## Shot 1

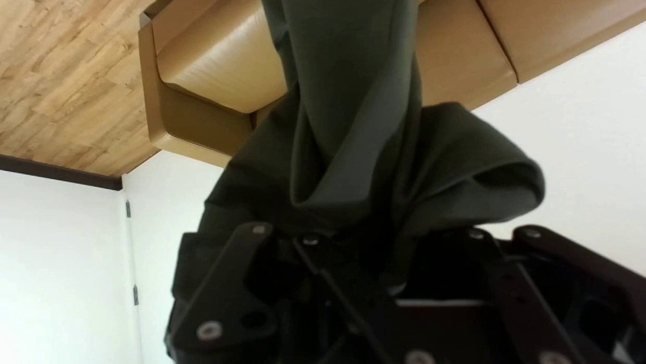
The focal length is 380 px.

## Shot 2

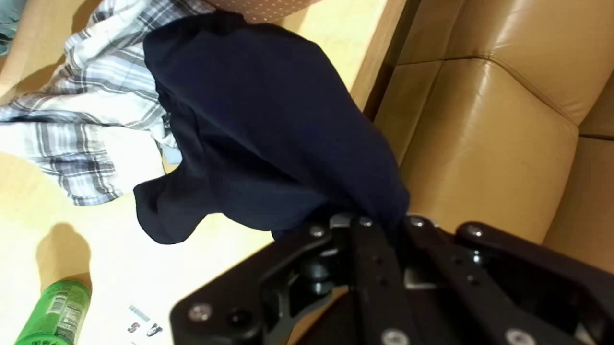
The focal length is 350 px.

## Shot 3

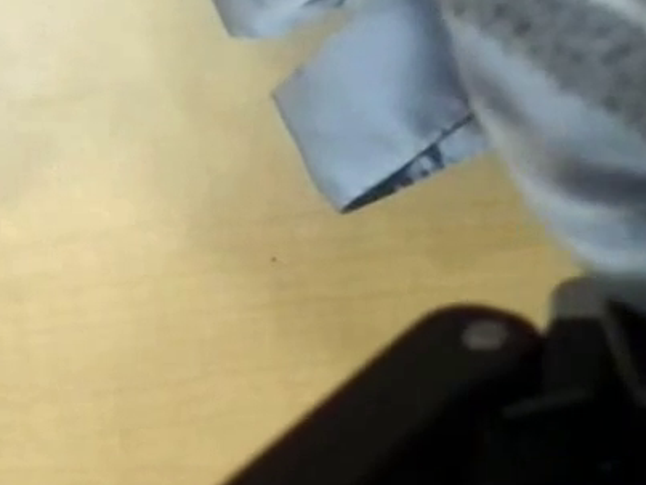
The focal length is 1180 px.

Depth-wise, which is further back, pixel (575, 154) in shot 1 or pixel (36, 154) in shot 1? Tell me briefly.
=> pixel (36, 154) in shot 1
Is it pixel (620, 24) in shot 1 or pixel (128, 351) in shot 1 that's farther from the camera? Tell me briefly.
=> That's pixel (128, 351) in shot 1.
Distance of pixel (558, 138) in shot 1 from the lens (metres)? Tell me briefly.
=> That's 1.44m.
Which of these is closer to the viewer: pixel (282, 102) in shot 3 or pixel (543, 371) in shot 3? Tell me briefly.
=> Pixel (543, 371) in shot 3 is closer to the camera.
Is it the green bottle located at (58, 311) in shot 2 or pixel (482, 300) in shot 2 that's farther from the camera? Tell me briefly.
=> The green bottle located at (58, 311) in shot 2, it's more distant.
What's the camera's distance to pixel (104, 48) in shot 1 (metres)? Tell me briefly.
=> 1.87m or so.
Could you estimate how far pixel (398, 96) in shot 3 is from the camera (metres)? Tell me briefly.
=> Maybe 0.24m.
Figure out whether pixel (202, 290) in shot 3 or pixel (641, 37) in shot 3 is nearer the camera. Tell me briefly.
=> Pixel (641, 37) in shot 3, I think.
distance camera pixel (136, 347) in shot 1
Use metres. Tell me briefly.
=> Roughly 2.50m.
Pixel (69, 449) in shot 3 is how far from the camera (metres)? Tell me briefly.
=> Around 0.34m.
